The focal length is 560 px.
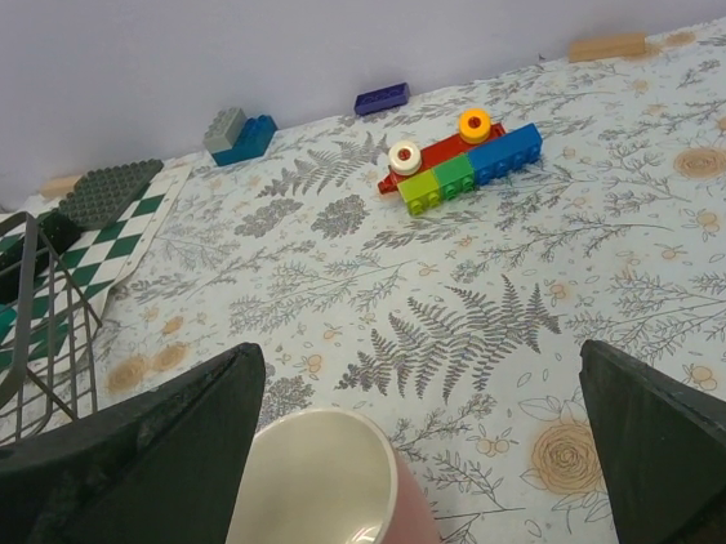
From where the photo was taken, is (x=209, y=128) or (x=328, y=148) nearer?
(x=328, y=148)

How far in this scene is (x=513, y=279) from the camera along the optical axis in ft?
1.30

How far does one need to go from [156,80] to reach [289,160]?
204mm

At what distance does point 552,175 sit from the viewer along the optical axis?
0.46m

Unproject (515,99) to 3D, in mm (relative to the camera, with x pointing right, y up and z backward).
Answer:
(159, 179, -570)

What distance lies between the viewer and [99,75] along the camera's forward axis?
0.72 meters

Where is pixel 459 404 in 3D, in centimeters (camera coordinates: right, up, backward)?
(6.1, -8.2, -34.0)

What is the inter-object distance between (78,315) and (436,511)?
43.1 centimetres

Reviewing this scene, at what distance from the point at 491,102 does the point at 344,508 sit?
0.44 m

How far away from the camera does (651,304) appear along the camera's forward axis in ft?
1.10

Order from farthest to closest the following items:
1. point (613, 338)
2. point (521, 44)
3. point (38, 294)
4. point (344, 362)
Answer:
point (38, 294) → point (521, 44) → point (344, 362) → point (613, 338)

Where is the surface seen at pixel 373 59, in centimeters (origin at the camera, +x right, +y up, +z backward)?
(1.4, 24.3, -64.8)

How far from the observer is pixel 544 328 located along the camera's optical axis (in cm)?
35.5

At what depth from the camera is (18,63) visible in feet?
2.37

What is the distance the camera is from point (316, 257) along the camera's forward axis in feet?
1.66

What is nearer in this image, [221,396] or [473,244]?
[221,396]

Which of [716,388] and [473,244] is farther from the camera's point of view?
[473,244]

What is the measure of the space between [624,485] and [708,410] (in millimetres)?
32

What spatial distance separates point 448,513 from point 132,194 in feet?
1.95

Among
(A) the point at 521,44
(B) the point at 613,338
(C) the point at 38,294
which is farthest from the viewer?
(C) the point at 38,294

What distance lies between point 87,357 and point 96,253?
0.18m

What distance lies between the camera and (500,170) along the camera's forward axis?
475 millimetres

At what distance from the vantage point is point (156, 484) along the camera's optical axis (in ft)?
0.31
